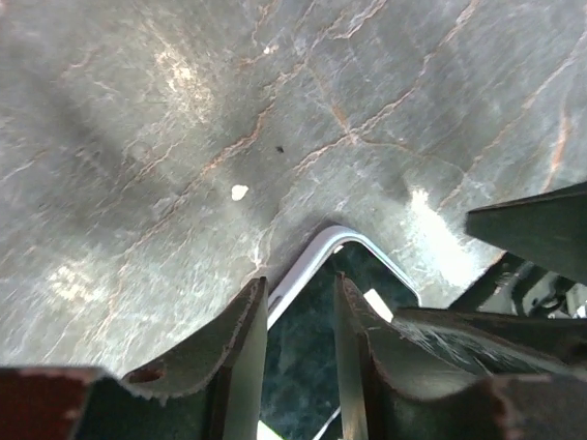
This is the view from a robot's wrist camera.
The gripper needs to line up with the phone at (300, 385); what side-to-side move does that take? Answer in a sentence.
I need to move sideways to line up with the phone at (300, 385), and the move is 0.1 cm left.
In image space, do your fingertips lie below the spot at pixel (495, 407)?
No.
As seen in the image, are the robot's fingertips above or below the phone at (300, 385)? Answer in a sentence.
The robot's fingertips appear above the phone at (300, 385) in the image.
